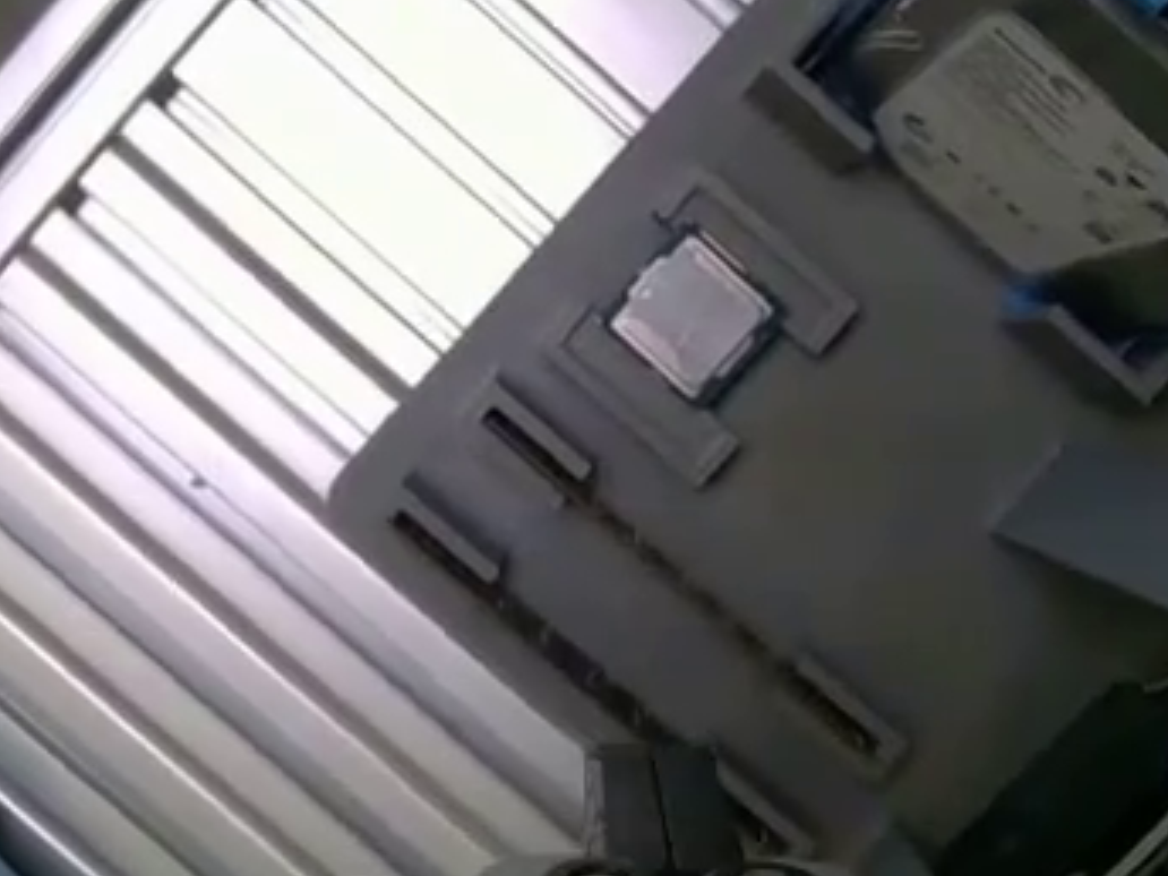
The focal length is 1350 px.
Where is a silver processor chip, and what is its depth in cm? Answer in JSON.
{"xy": [694, 314], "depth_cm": 35.2}
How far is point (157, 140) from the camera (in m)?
0.37
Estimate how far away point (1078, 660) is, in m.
0.37
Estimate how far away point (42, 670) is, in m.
0.38
